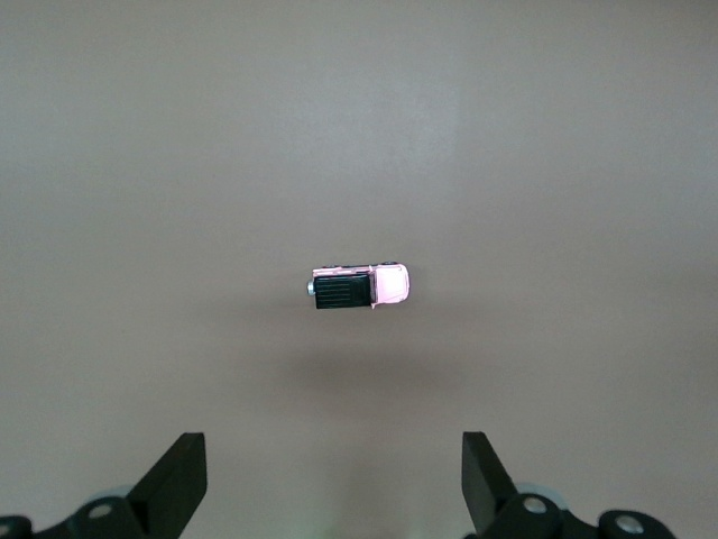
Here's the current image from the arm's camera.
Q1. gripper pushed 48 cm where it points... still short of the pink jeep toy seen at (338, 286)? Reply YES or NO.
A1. NO

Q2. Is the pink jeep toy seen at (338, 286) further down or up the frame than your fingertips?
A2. up

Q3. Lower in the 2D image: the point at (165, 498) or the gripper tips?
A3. the point at (165, 498)

